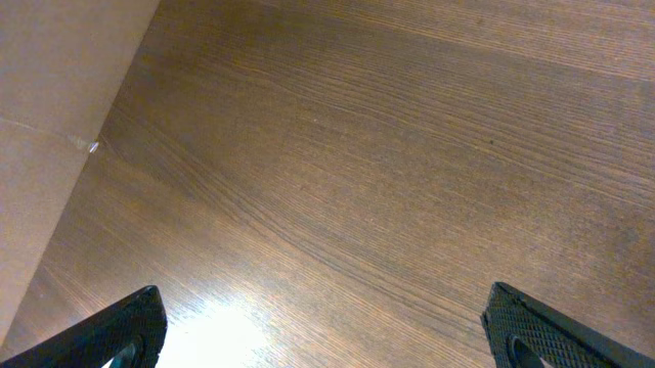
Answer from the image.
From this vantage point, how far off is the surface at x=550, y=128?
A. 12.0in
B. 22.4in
A. 12.0in

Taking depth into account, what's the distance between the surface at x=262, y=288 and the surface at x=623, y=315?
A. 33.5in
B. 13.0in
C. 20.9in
B. 13.0in

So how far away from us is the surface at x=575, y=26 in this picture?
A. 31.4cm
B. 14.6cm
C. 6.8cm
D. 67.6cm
A. 31.4cm

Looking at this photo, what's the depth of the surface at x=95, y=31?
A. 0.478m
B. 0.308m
A. 0.478m

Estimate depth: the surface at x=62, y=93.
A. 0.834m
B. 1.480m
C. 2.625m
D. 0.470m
D. 0.470m

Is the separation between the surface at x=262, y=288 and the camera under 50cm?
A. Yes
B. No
A. Yes

